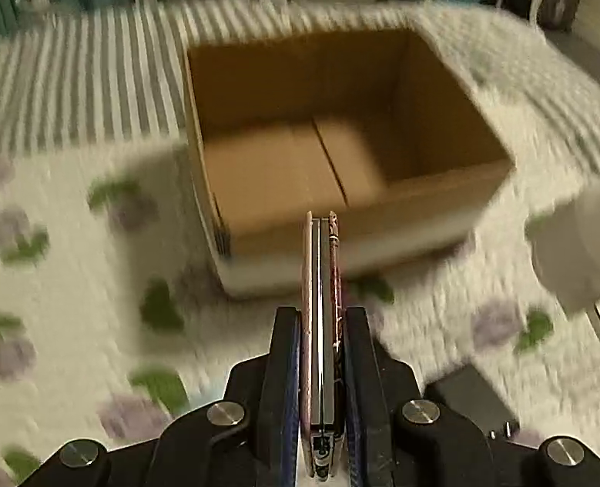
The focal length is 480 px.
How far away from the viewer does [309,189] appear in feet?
1.391

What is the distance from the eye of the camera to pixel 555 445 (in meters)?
0.064

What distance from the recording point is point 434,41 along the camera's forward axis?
1.925ft

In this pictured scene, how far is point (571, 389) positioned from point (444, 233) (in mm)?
163

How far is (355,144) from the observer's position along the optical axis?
0.454m

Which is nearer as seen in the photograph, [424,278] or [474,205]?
[474,205]

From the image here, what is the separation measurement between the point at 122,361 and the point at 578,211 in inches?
11.96

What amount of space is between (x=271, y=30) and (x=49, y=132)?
0.974 feet

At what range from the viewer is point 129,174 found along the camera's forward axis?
1.363ft

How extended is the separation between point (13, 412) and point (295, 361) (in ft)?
0.973

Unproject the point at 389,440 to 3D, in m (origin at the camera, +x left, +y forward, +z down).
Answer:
(-0.014, 0.072, 0.032)

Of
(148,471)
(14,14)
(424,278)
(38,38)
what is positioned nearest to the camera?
(148,471)

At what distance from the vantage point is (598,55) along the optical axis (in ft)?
6.646

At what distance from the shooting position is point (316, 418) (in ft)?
0.289

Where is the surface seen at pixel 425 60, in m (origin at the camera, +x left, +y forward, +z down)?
(-0.114, 0.399, -0.166)

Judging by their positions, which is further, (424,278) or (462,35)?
(462,35)

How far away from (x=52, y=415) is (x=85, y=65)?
394 mm

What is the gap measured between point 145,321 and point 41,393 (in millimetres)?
100

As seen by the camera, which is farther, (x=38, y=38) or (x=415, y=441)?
(x=38, y=38)

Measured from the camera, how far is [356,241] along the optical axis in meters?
0.317

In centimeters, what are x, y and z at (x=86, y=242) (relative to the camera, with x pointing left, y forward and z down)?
(18.1, 37.5, 0.2)

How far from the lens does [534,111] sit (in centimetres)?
46.7

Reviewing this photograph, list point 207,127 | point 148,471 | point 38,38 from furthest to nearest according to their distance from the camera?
point 38,38 → point 207,127 → point 148,471
